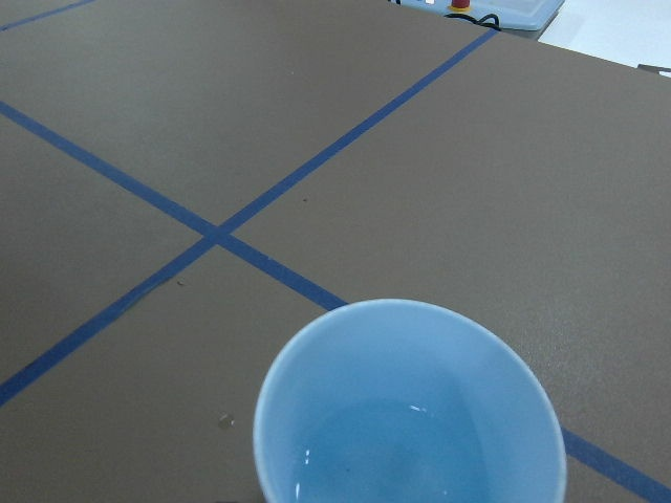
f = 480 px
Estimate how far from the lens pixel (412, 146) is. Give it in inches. 14.0 in
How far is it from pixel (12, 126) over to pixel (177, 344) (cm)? 25.6 cm
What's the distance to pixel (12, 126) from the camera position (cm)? 36.4 cm
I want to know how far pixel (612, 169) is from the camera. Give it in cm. 34.2 cm
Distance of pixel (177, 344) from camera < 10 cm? no
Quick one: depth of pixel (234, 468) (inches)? 7.5 in
